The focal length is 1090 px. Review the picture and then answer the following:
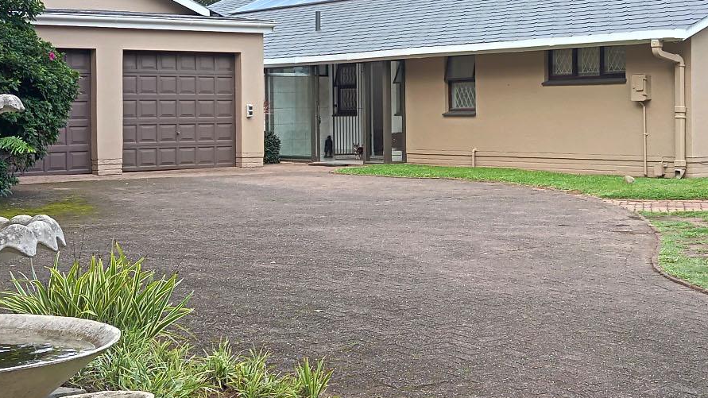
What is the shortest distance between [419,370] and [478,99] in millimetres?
14747

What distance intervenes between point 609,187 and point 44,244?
12618 millimetres

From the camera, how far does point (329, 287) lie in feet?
28.2

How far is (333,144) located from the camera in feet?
81.1

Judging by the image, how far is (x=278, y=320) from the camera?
7.44 m

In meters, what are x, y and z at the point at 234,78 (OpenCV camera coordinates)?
(-2.33, -2.38, 21.35)

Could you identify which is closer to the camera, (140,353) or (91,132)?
(140,353)

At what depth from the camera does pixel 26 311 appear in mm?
6016

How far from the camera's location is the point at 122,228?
1208 centimetres

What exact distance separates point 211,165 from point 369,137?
3957 mm

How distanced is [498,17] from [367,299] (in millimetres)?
13511

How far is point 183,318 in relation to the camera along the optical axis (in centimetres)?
744

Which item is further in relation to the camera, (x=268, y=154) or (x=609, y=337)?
(x=268, y=154)

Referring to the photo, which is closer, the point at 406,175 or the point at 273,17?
the point at 406,175

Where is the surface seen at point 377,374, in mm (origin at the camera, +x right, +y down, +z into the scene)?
(135, 979, 6194)

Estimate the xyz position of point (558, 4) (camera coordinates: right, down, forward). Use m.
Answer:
(3.86, -3.68, 20.14)

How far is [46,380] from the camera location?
173 inches

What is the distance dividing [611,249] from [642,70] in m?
8.07

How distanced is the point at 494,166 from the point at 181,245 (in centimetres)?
1047

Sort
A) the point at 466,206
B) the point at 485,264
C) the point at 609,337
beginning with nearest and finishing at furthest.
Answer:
the point at 609,337 → the point at 485,264 → the point at 466,206

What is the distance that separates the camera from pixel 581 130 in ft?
61.2

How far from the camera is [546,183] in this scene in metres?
16.7

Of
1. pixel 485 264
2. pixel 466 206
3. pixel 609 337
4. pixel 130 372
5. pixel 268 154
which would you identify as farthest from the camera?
pixel 268 154
